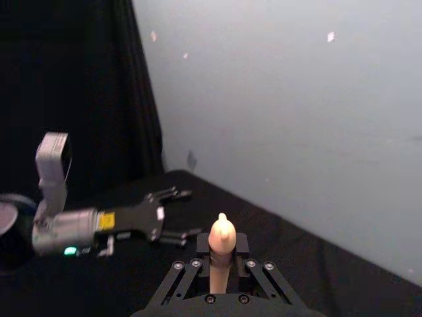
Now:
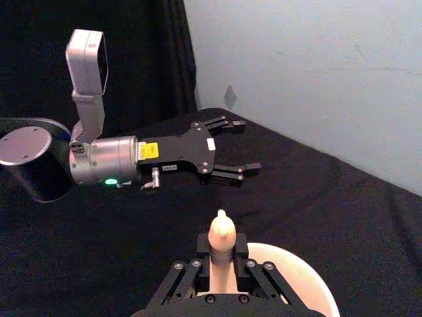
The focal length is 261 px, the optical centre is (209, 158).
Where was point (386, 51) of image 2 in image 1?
[302, 132]
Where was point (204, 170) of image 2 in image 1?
[152, 238]
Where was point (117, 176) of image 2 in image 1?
[76, 245]
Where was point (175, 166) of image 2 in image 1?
[128, 234]
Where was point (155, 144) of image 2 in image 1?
[112, 214]
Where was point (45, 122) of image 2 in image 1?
[14, 200]
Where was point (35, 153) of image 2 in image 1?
[2, 228]
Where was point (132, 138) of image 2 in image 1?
[92, 210]
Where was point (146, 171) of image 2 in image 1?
[103, 239]
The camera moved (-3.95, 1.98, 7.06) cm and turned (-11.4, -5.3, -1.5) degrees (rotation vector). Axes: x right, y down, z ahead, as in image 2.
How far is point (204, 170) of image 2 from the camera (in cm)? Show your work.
Match in image 1: (152, 238)
Lens distortion: small
Corrected for the turn = (152, 238) rotated by (11.4, 5.3, 1.5) degrees = (177, 182)
Shift in x = 177 - 204 = -27 px
Pixels from centre = 177 - 209 = -32 px
Depth = (focal length * move right - pixels from centre * move ahead) / shift = (261 * (-3.95) - (-32) * 7.06) / (-27) = (-1030.95 - (-225.92)) / (-27) = -805.03 / (-27) = 29.8 cm
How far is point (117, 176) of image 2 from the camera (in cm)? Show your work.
Match in image 1: (76, 245)
Lens distortion: small
Corrected for the turn = (76, 245) rotated by (11.4, 5.3, 1.5) degrees = (109, 185)
Shift in y = 185 - 176 = 9 px, too small to triangulate
Depth by eye ≈ 30.7 cm
